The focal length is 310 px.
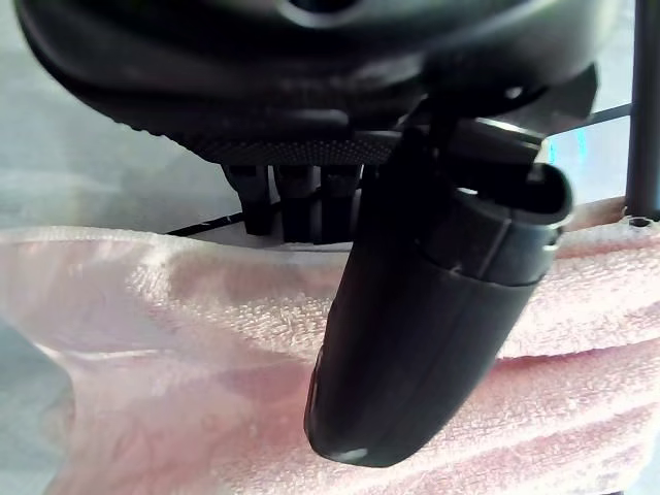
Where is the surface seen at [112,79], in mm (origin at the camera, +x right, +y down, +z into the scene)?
(-37, -30, 50)

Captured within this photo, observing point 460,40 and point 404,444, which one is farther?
point 404,444

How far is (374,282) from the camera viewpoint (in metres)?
0.072

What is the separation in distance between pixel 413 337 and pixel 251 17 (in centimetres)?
6.5

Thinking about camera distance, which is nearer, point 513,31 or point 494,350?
point 513,31

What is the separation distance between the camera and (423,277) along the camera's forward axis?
0.065 meters

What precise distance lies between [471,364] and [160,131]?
0.278 feet

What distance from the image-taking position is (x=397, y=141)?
6.5 cm

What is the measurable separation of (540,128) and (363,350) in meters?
0.060

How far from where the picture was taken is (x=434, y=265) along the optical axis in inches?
2.49

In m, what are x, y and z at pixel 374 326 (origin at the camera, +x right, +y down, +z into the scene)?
(0.008, 0.015, 0.073)

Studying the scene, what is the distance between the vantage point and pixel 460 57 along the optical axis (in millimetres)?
48

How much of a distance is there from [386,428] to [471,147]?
0.227ft

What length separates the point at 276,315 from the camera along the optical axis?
0.135m

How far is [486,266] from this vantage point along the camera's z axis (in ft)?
0.198

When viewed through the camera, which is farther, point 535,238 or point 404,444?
point 404,444

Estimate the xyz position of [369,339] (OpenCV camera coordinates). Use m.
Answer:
(0.006, 0.019, 0.074)

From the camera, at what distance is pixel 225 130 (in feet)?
0.198

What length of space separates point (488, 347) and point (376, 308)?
0.027 meters

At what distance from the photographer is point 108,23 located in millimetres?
44

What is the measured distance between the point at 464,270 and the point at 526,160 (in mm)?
26
